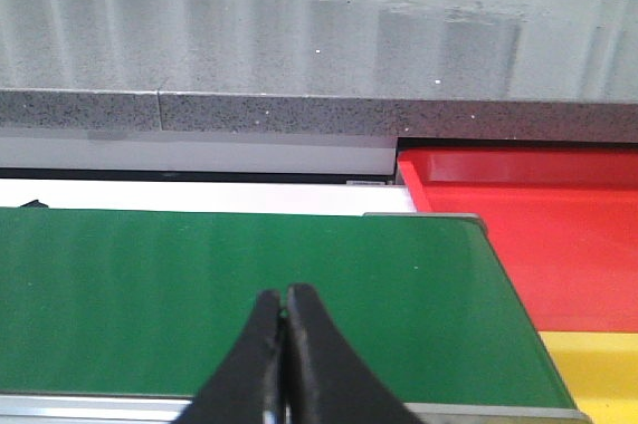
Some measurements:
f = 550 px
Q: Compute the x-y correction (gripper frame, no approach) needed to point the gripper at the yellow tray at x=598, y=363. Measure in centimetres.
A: right 17.4 centimetres / down 13.5 centimetres
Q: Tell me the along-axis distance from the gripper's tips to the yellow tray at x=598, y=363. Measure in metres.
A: ~0.159 metres
